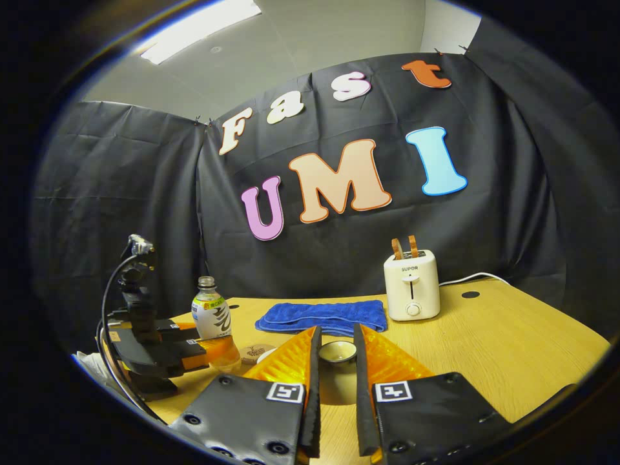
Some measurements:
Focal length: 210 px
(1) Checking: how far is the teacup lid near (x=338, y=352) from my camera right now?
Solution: 0.107 metres
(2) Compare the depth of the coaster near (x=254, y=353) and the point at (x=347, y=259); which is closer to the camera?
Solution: The coaster near (x=254, y=353)
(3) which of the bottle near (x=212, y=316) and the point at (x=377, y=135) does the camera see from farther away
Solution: The point at (x=377, y=135)
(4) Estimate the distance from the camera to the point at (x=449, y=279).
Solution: 0.583 metres
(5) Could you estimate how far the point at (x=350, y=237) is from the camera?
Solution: 0.796 metres
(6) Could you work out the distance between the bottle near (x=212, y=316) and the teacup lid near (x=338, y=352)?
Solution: 0.232 metres
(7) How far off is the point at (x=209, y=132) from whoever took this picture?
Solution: 1.387 metres
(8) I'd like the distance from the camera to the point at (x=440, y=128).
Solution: 0.588 metres
